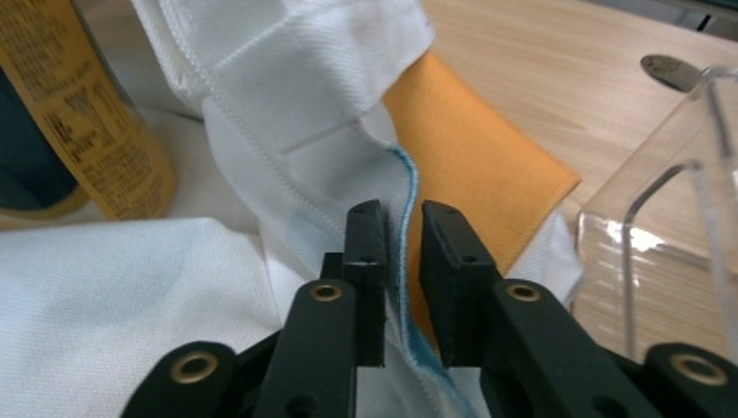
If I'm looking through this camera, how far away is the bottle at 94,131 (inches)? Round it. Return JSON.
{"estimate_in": 5}
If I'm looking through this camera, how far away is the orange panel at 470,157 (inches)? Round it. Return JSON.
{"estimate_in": 4}
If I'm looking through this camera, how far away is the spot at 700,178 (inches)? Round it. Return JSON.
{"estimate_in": 4}
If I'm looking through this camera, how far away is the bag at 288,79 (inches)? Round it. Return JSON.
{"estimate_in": 3}
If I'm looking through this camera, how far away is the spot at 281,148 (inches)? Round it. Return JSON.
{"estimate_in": 3}
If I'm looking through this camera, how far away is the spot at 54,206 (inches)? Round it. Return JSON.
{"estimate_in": 5}
